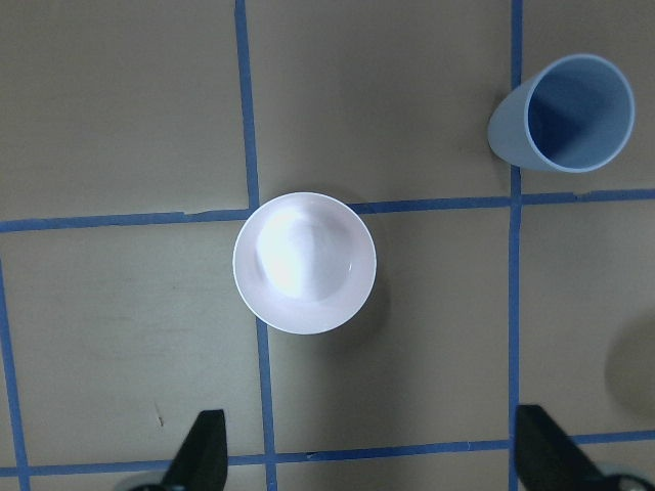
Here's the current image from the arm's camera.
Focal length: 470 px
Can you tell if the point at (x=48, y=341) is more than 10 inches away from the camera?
yes

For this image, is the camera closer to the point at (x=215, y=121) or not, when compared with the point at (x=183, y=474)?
no

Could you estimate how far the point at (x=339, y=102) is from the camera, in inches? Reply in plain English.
Approximately 16.6 inches.

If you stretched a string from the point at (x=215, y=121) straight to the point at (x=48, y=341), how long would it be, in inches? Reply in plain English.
My estimate is 10.2 inches.

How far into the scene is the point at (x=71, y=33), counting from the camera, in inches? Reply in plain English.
Looks like 16.1 inches.

